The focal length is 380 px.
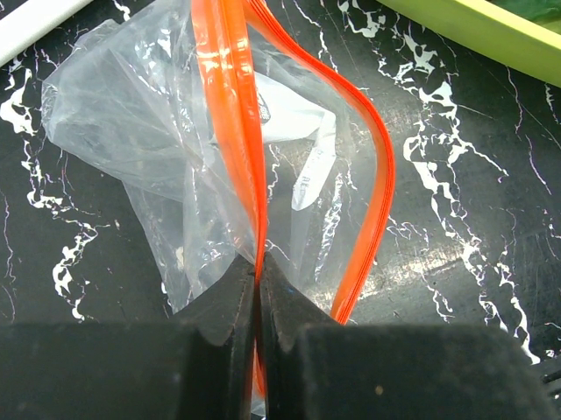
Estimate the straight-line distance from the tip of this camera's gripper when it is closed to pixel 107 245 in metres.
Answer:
0.218

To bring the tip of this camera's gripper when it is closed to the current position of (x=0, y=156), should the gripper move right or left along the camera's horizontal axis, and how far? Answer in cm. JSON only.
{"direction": "left", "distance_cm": 23.5}

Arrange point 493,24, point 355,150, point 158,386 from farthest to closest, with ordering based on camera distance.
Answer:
point 355,150, point 493,24, point 158,386

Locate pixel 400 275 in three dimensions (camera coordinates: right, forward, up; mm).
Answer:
(100, 322, -55)

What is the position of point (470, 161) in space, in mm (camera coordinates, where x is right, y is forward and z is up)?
(160, 326, 41)

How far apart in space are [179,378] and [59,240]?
337mm

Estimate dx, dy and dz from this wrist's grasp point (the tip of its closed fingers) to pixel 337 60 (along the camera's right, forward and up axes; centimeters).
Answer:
(5.8, 17.7, 14.6)

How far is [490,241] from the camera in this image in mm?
325

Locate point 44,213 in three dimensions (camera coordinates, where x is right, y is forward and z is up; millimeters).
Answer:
(-204, 316, -3)

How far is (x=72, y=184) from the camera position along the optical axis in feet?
1.041

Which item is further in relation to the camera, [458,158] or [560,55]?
[458,158]

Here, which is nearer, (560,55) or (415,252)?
(560,55)

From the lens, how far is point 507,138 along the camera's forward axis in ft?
1.075

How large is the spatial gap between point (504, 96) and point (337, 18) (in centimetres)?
15.7

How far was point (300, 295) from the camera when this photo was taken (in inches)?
3.83

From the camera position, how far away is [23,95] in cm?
31.8

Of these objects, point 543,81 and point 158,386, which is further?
point 543,81

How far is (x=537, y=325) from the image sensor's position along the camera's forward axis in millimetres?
324

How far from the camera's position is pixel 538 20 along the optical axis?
31.6 cm

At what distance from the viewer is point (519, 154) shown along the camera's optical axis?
1.075ft

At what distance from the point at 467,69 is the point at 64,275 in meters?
0.387

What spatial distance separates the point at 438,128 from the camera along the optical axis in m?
0.326

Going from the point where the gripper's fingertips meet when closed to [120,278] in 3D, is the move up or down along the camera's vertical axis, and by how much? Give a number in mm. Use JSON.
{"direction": "down", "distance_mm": 40}

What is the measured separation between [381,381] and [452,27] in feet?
1.076

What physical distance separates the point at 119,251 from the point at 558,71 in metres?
0.371

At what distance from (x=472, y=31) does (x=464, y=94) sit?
0.058 m

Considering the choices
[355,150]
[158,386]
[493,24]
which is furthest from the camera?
[355,150]
